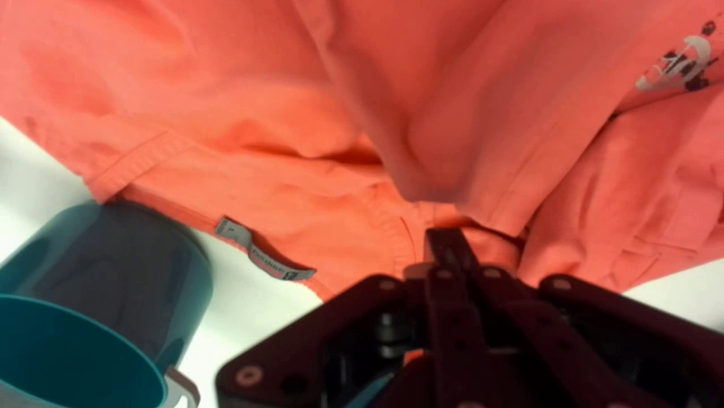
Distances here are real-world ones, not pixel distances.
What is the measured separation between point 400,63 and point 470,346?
10.9cm

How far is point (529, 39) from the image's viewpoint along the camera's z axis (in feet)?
0.50

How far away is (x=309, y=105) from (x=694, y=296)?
0.24 meters

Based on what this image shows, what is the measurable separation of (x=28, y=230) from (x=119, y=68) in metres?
0.18

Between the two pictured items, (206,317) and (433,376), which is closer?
(433,376)

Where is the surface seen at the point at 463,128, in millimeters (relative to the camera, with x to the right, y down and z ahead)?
(39, -31, 163)

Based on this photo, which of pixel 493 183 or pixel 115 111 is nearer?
pixel 493 183

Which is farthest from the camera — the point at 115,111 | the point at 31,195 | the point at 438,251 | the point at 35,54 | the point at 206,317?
the point at 206,317

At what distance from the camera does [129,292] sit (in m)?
0.21

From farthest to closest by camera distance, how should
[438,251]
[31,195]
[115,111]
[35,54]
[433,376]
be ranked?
[31,195]
[115,111]
[35,54]
[438,251]
[433,376]

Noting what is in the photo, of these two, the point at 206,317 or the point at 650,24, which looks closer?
the point at 650,24

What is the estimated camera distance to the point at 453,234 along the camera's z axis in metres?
0.16

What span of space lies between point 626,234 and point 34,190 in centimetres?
32.9

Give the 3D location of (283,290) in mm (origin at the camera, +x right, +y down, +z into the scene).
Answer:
(-55, 58, 285)

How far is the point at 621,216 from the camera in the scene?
0.613ft

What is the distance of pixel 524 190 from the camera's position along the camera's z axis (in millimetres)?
185

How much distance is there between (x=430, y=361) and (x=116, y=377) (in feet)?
0.82

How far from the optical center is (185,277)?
0.812 ft

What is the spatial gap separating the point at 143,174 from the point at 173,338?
0.303 feet

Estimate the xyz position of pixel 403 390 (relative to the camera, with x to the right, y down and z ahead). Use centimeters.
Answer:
(0.8, 3.8, 8.5)

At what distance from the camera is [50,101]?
18.5 cm

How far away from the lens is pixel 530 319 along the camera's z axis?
98 millimetres

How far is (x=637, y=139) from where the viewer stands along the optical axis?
17.5 centimetres
